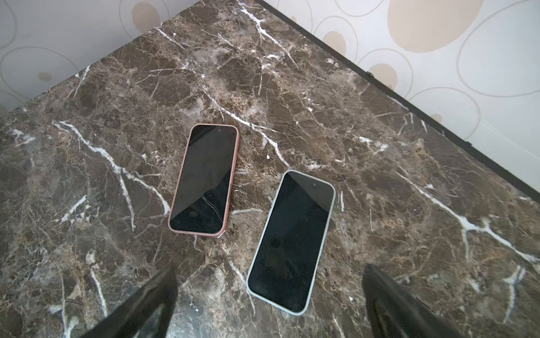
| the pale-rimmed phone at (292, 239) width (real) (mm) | 74 |
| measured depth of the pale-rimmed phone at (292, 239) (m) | 0.233 |
